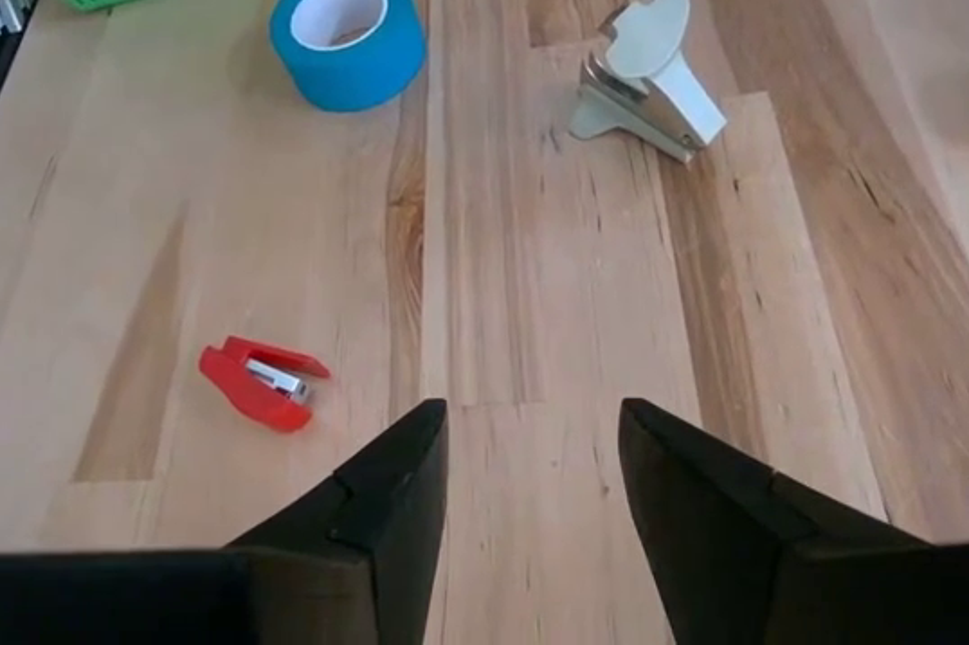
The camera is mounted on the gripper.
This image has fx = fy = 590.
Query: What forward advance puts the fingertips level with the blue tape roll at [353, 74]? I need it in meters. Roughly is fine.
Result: 0.16 m.
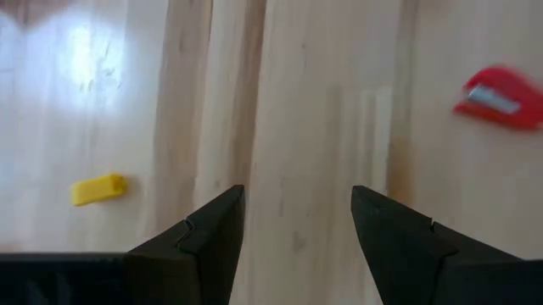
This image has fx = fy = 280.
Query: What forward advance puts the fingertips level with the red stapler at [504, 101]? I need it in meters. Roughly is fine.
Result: 0.04 m.
